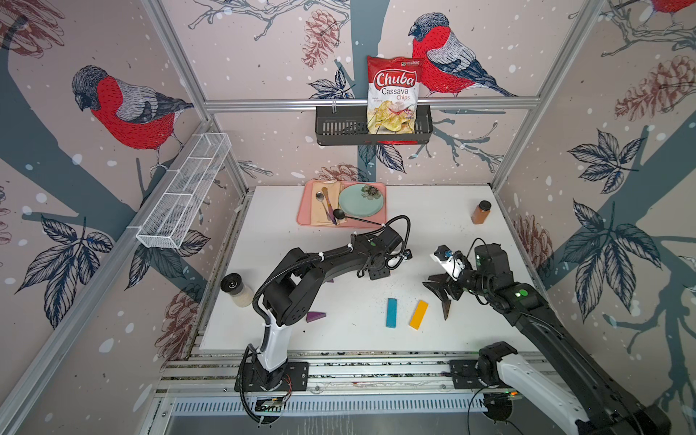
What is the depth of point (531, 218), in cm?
103.1
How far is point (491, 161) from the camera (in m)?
1.172
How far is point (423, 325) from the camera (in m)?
0.837
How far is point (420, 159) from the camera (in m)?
1.162
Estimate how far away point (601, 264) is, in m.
0.744
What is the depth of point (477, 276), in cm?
65.6
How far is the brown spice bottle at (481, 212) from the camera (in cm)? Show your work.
Physical size ≈ 11.0 cm
Edges: (475, 224), (487, 200)
Size in pixels = √((487 - 475)² + (224 - 200)²) = 27 px
Focal length ≈ 260 px
Distance = focal length · physical size / size in pixels = 260 · 11.0 / 27 = 105.9 cm
